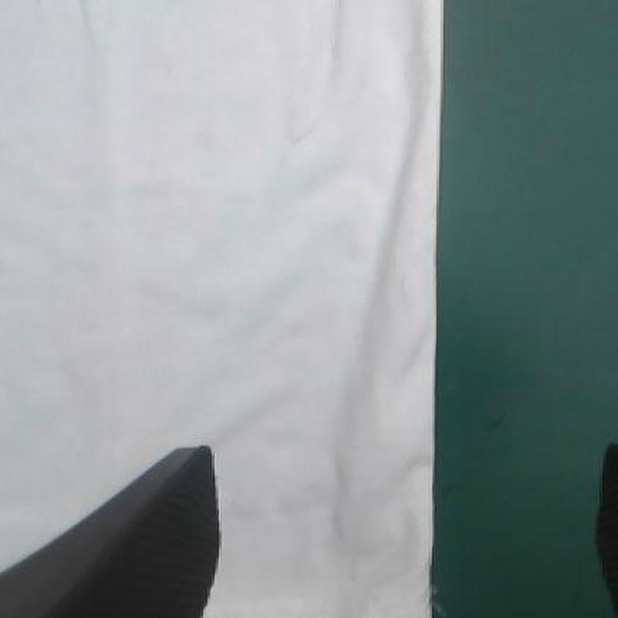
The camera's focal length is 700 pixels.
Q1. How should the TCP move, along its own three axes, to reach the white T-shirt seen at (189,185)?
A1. left by 8.0 cm / up by 2.3 cm / forward by 16.3 cm

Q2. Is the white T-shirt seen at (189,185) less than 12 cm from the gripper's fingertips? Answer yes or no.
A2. no

